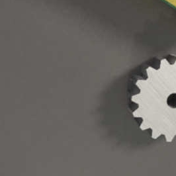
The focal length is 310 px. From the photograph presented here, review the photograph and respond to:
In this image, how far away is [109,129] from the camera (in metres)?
0.218

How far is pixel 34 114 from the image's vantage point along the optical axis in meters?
0.211

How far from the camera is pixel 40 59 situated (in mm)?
204

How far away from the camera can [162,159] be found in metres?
0.226

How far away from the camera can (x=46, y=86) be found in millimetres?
208

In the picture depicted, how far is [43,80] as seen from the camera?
0.679 feet

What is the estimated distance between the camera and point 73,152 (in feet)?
0.720
